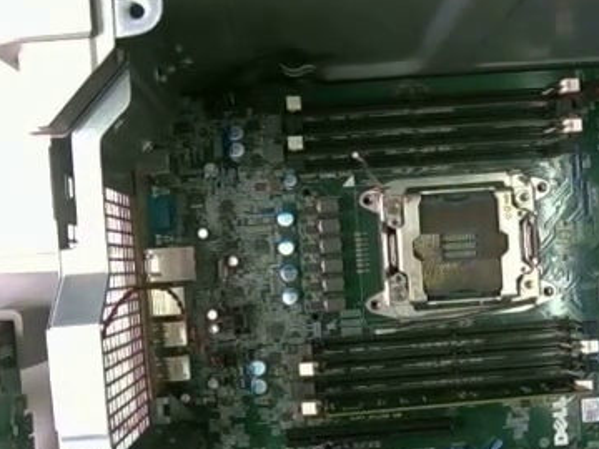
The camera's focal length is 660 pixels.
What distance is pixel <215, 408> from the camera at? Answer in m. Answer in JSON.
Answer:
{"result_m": 0.346}
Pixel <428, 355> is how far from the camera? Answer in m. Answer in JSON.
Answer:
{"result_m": 0.344}
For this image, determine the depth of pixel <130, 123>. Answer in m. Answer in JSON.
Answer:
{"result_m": 0.249}
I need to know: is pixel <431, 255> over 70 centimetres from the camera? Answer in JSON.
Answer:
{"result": false}
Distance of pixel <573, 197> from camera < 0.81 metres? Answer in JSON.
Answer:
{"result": true}
